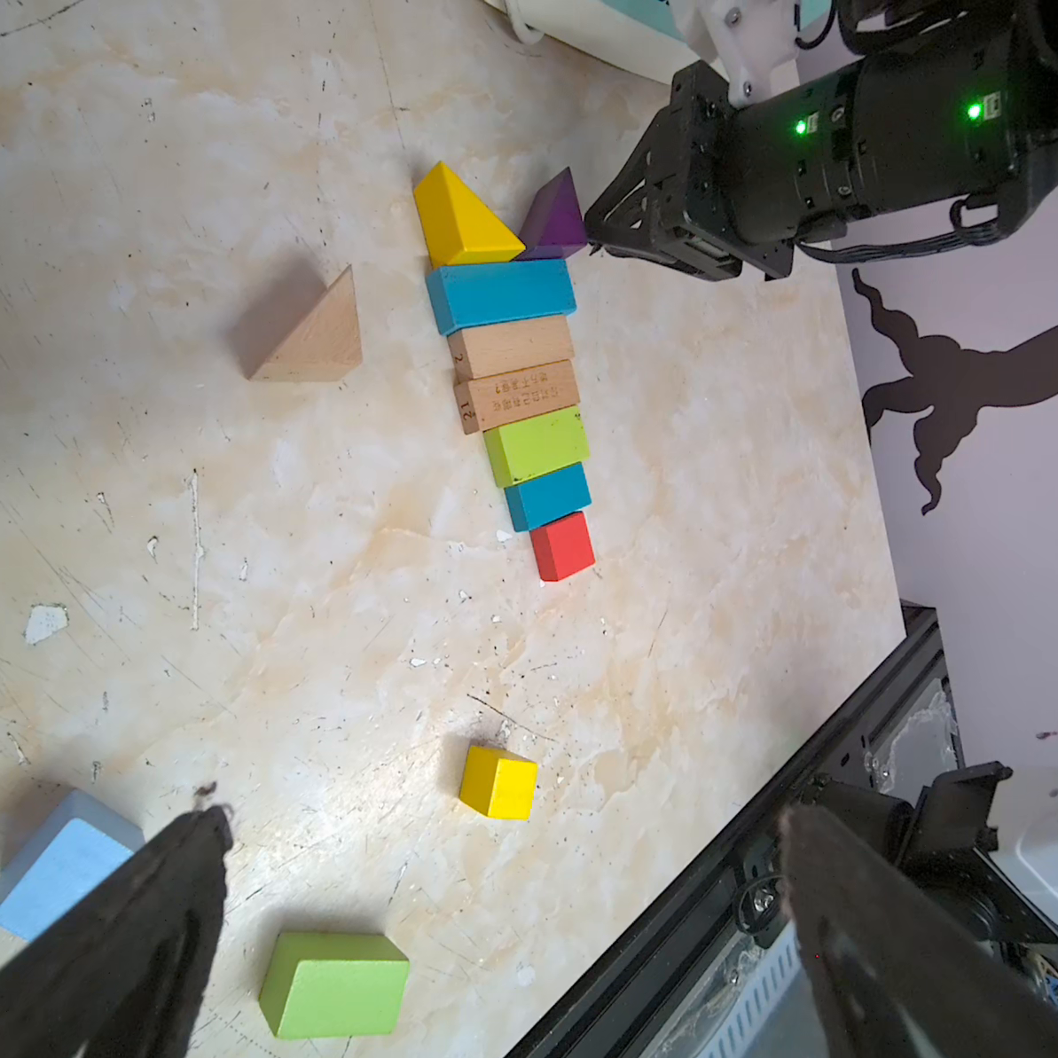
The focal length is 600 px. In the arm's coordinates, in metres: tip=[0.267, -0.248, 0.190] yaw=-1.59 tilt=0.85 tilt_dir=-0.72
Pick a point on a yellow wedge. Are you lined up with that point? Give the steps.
Yellow wedge: pixel (459, 215)
Where the gripper would land if it went straight down: (233, 701)
Error right in the picture: about 0.084 m
Error up in the picture: about 0.209 m
Picture right, in the arm's axes = (cos(yaw), sin(yaw)) = (cos(-1.59), sin(-1.59)) = (-0.019, -1.000)
Picture up, in the arm's axes = (-sin(yaw), cos(yaw)) = (1.000, -0.019)
Move = error right * picture right + error up * picture up = 0.084 * (-0.019, -1.000) + 0.209 * (1.000, -0.019) = (0.207, -0.088) m
Target = tip + move = (0.267, -0.248) + (0.207, -0.088) = (0.474, -0.336) m
Distance to move = sqrt(0.207^2 + (-0.088)^2) = 0.225 m
Lined up (within 0.02 m)? 0.225 >= 0.02, so no
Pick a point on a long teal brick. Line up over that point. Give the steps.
Long teal brick: pixel (502, 293)
Where the gripper would land if it went straight down: (233, 701)
Error right in the picture: about 0.119 m
Error up in the picture: about 0.187 m
Picture right, in the arm's axes = (cos(yaw), sin(yaw)) = (cos(-1.59), sin(-1.59)) = (-0.019, -1.000)
Picture up, in the arm's axes = (-sin(yaw), cos(yaw)) = (1.000, -0.019)
Move = error right * picture right + error up * picture up = 0.119 * (-0.019, -1.000) + 0.187 * (1.000, -0.019) = (0.185, -0.123) m
Target = tip + move = (0.267, -0.248) + (0.185, -0.123) = (0.452, -0.371) m
Distance to move = sqrt(0.185^2 + (-0.123)^2) = 0.222 m
Lined up to begin with (within 0.02 m)? 0.222 >= 0.02, so no
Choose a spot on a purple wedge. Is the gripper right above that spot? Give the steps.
Purple wedge: pixel (555, 214)
Where the gripper would land if it went straight down: (233, 701)
Error right in the picture: about 0.147 m
Error up in the picture: about 0.233 m
Picture right, in the arm's axes = (cos(yaw), sin(yaw)) = (cos(-1.59), sin(-1.59)) = (-0.019, -1.000)
Picture up, in the arm's axes = (-sin(yaw), cos(yaw)) = (1.000, -0.019)
Move = error right * picture right + error up * picture up = 0.147 * (-0.019, -1.000) + 0.233 * (1.000, -0.019) = (0.230, -0.151) m
Target = tip + move = (0.267, -0.248) + (0.230, -0.151) = (0.497, -0.399) m
Distance to move = sqrt(0.230^2 + (-0.151)^2) = 0.275 m
Lined up (within 0.02 m)? 0.275 >= 0.02, so no
